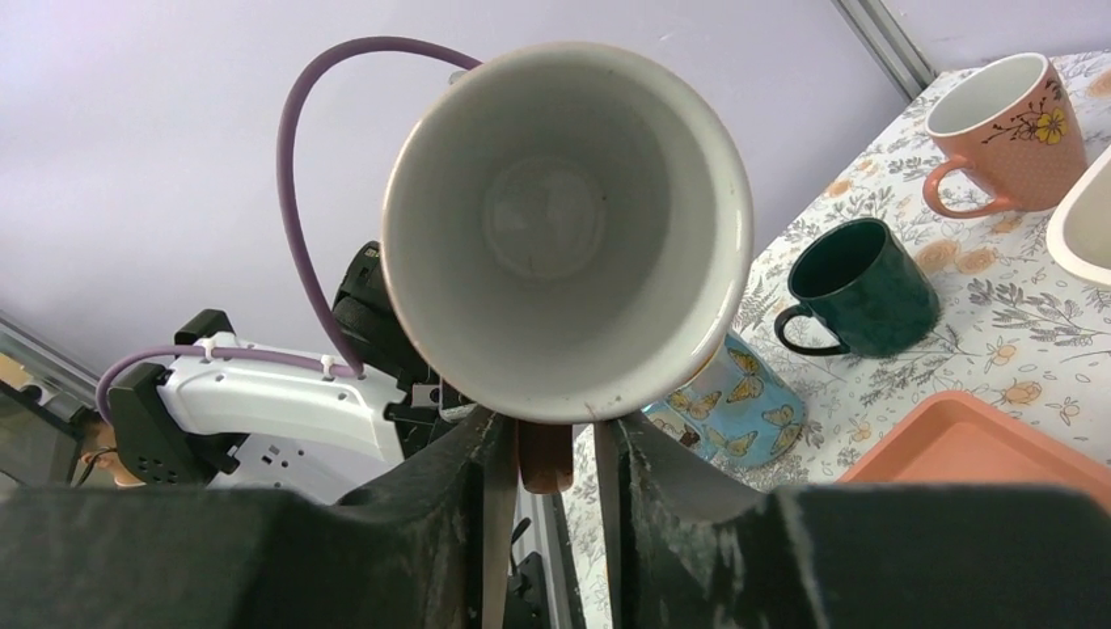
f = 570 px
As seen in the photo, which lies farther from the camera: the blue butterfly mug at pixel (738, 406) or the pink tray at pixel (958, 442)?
The blue butterfly mug
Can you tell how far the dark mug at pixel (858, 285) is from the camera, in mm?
427 millimeters
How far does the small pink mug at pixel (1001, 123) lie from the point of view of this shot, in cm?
39.7 centimeters
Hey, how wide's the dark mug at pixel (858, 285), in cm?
11.1 centimeters
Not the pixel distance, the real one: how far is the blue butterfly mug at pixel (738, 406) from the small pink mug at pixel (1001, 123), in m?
0.276 meters
